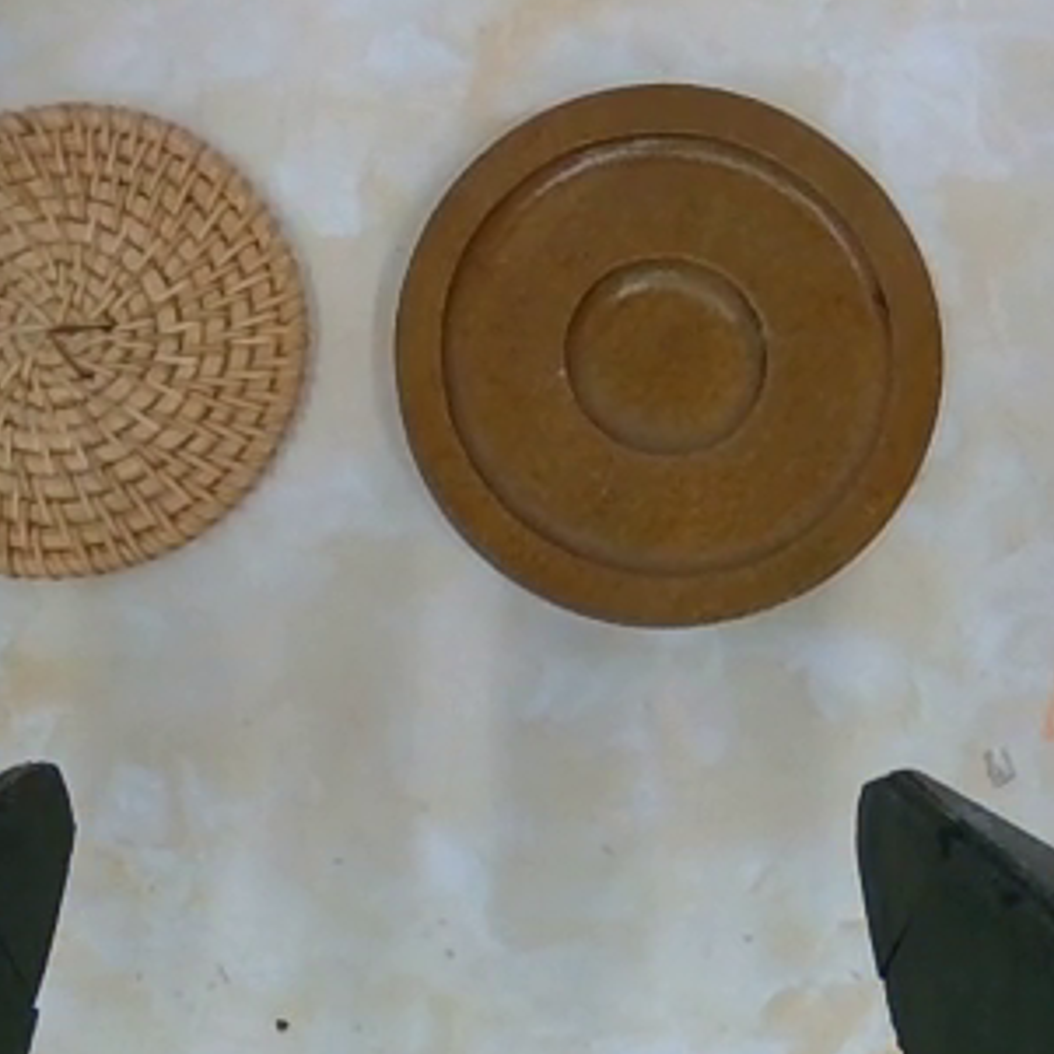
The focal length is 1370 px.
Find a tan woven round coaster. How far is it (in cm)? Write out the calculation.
Location: (61, 299)
Opposite edges: (40, 111), (81, 571)
Span in pixels = √((81 − 40)² + (571 − 111)²) = 462 px
Actual span ≈ 9.5 cm
Depth = focal length × actual span / span in pixels = 1370 × 9.5 / 462 = 28.2 cm
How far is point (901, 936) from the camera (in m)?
0.135
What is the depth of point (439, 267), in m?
0.271
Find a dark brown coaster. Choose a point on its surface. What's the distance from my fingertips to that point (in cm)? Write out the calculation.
Where the fingertips would meet: at (464, 808), depth ≈ 14.9 cm
Dark brown coaster: at (674, 341), depth ≈ 27.6 cm
Forward = object depth − fingertip depth = 27.6 − 14.9 = 12.7 cm
Right of the fingertips ≈ 4.3 cm
Down from the fingertips ≈ -7.8 cm
Straight-line distance = √(forward² + right² + down²) = √(12.7² + 4.3² + (-7.8)²) = 15.5 cm
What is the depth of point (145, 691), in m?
0.275
